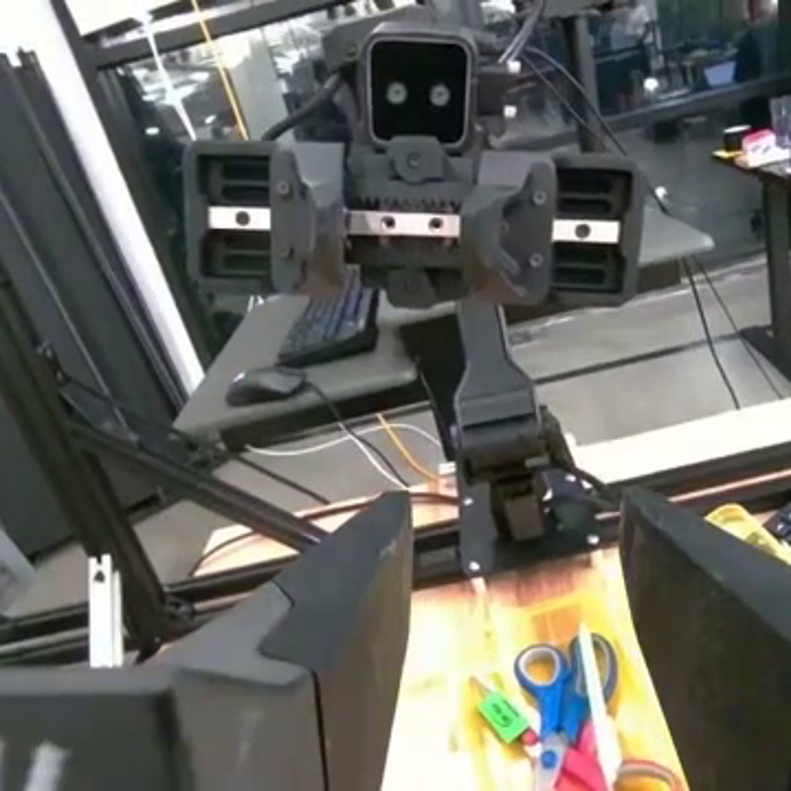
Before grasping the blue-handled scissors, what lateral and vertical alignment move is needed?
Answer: Move 0.054 m right and 0.312 m down to align with the blue-handled scissors.
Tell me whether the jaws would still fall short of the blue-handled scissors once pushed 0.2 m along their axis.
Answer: yes
